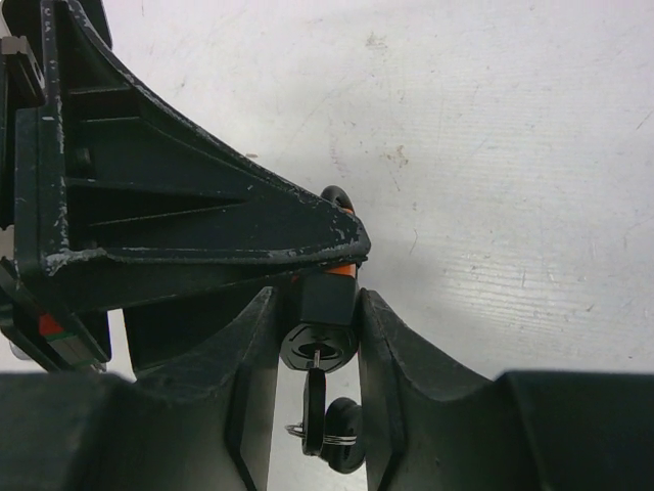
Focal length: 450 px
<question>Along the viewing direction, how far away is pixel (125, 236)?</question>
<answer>Around 11.4 cm.</answer>
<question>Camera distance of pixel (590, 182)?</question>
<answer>Around 24.6 cm.</answer>
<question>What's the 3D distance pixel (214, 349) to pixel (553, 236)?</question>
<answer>Around 21.9 cm.</answer>
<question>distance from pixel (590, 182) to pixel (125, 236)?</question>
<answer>Around 24.1 cm.</answer>
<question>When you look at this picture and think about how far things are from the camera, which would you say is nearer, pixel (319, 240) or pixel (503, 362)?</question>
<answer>Pixel (319, 240).</answer>
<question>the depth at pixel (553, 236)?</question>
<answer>Around 24.9 cm.</answer>
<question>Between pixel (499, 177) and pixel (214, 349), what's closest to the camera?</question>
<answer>Pixel (214, 349).</answer>
